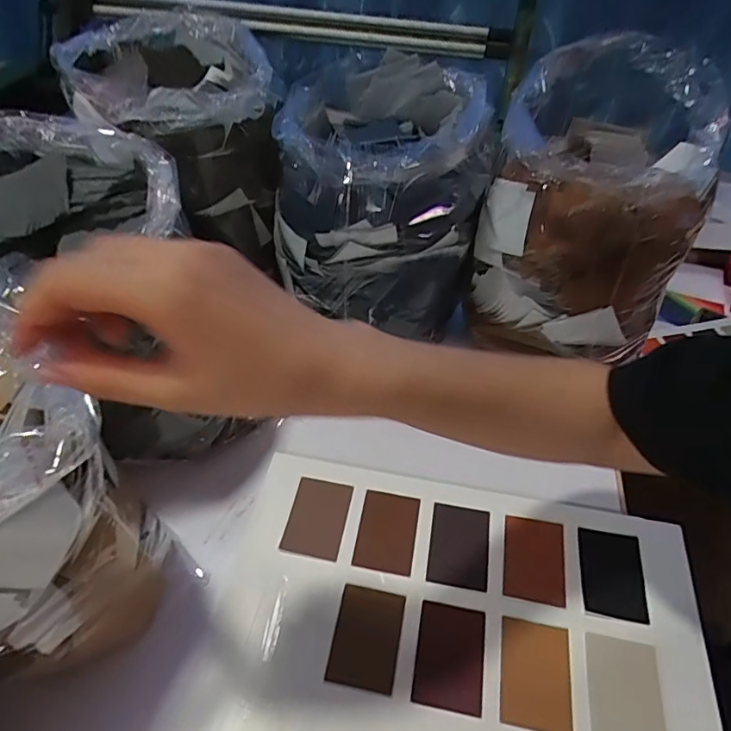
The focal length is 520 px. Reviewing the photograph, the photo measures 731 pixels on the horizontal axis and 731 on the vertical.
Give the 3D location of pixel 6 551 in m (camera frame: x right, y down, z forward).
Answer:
(-0.170, 0.088, 0.247)

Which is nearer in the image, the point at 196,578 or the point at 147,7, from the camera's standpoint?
the point at 196,578

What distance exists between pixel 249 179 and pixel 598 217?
299 millimetres

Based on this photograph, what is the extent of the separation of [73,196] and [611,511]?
0.505 meters

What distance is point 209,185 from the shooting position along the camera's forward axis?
0.479 metres

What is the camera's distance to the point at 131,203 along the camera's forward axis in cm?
40.7

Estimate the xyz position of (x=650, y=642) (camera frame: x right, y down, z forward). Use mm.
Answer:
(208, 202, 381)

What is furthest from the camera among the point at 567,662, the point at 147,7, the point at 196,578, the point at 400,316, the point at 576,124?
the point at 147,7

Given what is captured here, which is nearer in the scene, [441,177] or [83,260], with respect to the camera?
[83,260]

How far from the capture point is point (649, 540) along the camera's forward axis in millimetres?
428

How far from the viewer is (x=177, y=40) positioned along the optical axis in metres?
0.554

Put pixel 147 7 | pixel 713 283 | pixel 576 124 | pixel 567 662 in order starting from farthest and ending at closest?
pixel 713 283 > pixel 147 7 > pixel 576 124 > pixel 567 662

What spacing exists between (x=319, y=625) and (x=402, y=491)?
127 millimetres

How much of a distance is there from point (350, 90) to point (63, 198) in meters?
0.272

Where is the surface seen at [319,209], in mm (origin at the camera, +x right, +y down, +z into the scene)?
(-35, -117, 393)

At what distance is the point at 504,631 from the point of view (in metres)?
0.386

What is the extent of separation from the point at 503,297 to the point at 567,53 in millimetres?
215

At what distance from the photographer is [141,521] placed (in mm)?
376

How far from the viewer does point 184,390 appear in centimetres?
20.8

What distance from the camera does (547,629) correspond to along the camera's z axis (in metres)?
0.384

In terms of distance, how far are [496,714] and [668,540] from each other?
19.9 centimetres

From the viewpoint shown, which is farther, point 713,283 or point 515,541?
point 713,283

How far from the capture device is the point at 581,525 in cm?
43.9
